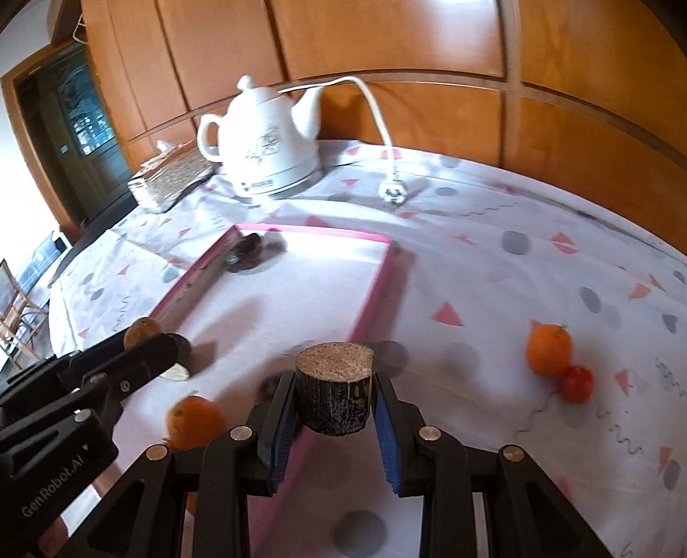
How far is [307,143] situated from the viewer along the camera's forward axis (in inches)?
15.15

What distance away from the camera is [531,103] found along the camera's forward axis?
0.262 meters

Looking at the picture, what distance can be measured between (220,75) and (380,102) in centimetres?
39.3

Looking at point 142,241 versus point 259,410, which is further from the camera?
point 142,241

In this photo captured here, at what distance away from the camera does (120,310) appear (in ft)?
0.954

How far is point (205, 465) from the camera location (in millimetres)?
56

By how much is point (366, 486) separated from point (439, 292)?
162 millimetres

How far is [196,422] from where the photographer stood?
140 millimetres

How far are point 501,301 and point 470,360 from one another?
68 millimetres

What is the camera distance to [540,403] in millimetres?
152

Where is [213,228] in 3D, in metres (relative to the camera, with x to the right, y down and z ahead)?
(-0.182, -0.074, 0.368)

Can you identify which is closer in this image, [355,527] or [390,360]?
[355,527]

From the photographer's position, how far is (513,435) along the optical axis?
14.1cm

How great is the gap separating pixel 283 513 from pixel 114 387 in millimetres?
118

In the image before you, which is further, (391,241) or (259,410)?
(391,241)

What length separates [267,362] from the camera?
0.203 metres

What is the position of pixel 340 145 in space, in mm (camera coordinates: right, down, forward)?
(-3, -230, 451)

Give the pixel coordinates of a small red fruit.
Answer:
(577, 383)
